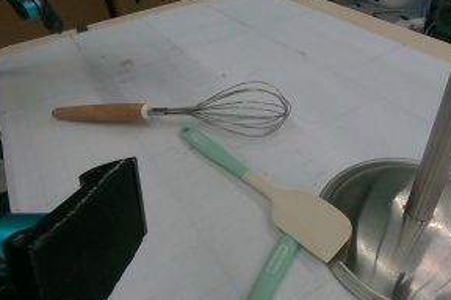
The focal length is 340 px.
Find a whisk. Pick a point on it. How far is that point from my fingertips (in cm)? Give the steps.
Where the fingertips would meet: pixel (294, 175), depth ≈ 11.2 cm
Whisk: pixel (248, 110), depth ≈ 38.5 cm
Ahead = object depth − fingertip depth = 38.5 − 11.2 = 27.3 cm
Right of the fingertips ≈ -3.1 cm
Down from the fingertips ≈ -5.8 cm
Total distance = √(ahead² + right² + down²) = √(27.3² + (-3.1)² + (-5.8)²) = 28.1 cm
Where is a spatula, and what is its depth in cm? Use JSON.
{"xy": [307, 217], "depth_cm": 25.3}
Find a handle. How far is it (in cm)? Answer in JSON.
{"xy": [282, 253], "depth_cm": 23.7}
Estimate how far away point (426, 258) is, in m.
0.227
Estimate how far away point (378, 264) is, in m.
0.228
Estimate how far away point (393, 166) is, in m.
0.299
